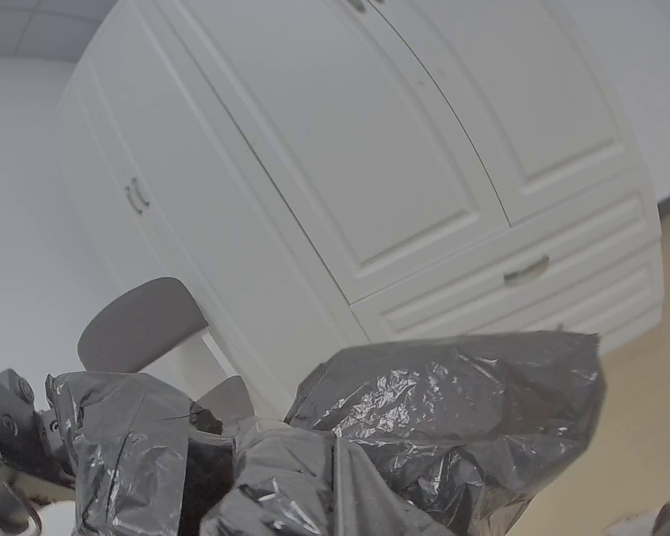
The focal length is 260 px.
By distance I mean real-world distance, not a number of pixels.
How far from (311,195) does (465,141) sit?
33.6 centimetres

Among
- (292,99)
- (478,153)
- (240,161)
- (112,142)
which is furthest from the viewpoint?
(112,142)

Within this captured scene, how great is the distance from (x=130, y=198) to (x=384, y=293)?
0.83 meters

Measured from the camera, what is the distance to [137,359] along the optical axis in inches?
22.33

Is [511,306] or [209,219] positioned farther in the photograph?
[209,219]

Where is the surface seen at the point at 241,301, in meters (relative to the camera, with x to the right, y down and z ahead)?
(-0.259, 0.087, 0.693)

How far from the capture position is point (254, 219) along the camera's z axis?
618mm

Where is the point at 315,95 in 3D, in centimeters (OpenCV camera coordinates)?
(-3.8, -36.8, 51.0)

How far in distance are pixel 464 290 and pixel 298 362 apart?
0.48m

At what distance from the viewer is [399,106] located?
481mm

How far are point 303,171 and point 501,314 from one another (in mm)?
545

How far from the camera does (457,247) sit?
1.720ft

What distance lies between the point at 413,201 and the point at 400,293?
200 mm

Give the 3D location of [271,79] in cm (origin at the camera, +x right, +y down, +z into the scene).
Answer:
(-13.6, -42.7, 51.8)

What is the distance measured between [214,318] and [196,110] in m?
0.58

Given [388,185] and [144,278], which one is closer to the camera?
[388,185]

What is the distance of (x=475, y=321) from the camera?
55.1 centimetres

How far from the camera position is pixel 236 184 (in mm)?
604

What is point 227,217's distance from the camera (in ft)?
2.08

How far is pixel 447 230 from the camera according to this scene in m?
0.52

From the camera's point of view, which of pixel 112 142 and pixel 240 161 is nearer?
pixel 240 161

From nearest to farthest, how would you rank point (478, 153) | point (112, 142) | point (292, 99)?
point (478, 153) → point (292, 99) → point (112, 142)

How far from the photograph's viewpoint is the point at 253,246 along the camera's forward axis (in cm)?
63.8
